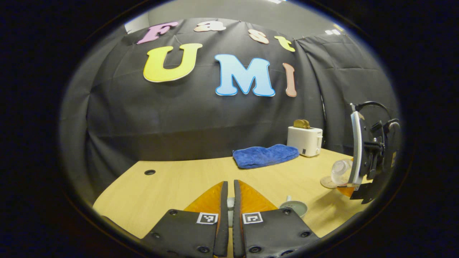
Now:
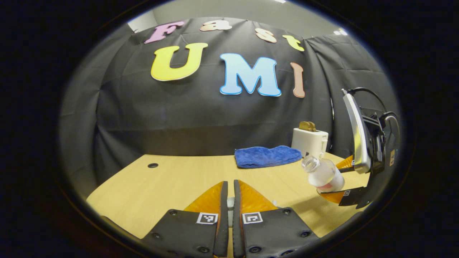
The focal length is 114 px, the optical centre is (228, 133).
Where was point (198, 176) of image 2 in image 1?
[200, 180]
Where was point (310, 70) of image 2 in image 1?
[300, 69]
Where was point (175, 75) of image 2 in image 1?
[169, 76]
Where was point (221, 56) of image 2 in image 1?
[216, 56]
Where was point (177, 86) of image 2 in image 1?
[171, 88]
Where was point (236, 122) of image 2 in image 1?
[232, 123]
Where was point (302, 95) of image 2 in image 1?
[294, 94]
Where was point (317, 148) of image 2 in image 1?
[313, 144]
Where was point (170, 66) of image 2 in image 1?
[164, 66]
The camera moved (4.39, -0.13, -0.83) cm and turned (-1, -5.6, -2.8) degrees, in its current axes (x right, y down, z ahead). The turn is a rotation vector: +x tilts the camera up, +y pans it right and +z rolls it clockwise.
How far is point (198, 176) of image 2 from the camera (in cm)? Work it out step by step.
In image 1: (200, 180)
Lens distortion: too large to triangulate
Depth by eye ≈ 42.0 cm
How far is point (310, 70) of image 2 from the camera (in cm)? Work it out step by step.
In image 1: (300, 69)
Lens distortion: too large to triangulate
Depth by eye ≈ 66.9 cm
